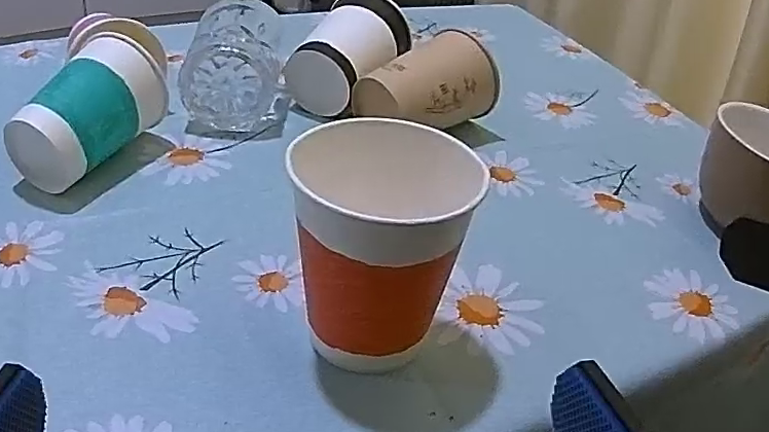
Of the two, the beige mug near [759, 168] and the brown paper cup near [444, 83], the farther is the brown paper cup.
Of the teal-banded cup near [107, 94] and the orange-banded paper cup near [388, 195], nearest the camera position is the orange-banded paper cup.
The estimated width of the orange-banded paper cup near [388, 195] is 6 cm.
At its longest, the orange-banded paper cup near [388, 195] measures roughly 10 cm.
